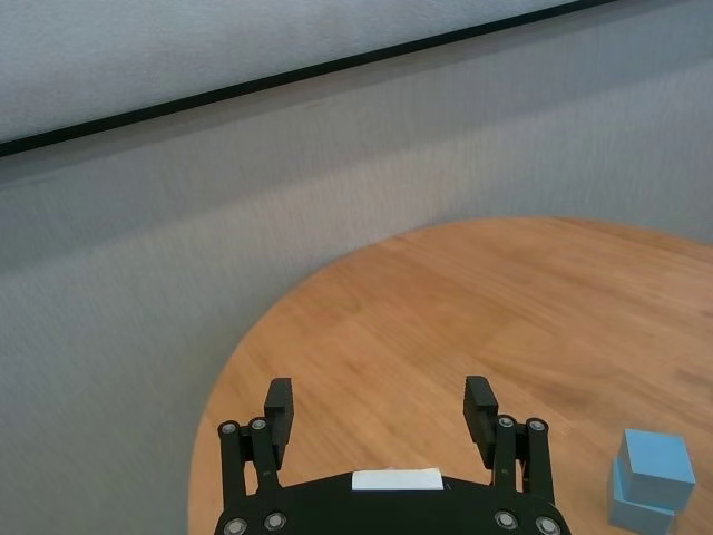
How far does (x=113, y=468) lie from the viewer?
64.3 cm

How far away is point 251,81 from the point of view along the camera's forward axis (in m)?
0.441

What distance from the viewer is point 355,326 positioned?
0.480 m

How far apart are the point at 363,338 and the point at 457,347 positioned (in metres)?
0.097

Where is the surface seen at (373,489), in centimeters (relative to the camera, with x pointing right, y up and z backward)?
(0.5, -5.2, -10.4)

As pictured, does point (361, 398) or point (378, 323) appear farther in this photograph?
point (378, 323)

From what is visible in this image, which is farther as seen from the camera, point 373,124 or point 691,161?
point 691,161

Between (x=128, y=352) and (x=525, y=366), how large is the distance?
47.8 cm

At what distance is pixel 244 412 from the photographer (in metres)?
0.405

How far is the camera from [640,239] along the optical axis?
51.6cm

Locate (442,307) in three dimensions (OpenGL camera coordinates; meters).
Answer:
(0.101, -0.038, -0.481)

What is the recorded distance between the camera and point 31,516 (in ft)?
2.066

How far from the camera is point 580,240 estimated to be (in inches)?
21.10

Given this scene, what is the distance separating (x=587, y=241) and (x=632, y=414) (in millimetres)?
256

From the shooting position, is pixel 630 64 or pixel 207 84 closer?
pixel 207 84

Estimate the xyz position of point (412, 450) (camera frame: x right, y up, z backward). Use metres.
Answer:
(0.048, -0.141, -0.343)

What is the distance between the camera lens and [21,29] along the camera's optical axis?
36.3 cm

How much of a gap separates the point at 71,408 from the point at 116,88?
1.365ft

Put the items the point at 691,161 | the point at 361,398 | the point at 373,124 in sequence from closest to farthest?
the point at 361,398
the point at 373,124
the point at 691,161

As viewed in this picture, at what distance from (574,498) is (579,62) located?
1.862 feet

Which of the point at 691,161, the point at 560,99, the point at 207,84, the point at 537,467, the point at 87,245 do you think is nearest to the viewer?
the point at 537,467

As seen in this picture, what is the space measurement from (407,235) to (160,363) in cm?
38.1

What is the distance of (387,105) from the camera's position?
53.3 centimetres
